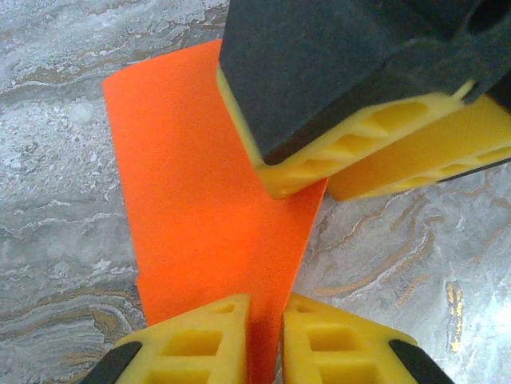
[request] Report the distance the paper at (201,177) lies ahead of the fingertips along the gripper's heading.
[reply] 4.9 cm
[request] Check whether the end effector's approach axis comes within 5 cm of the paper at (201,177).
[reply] Yes
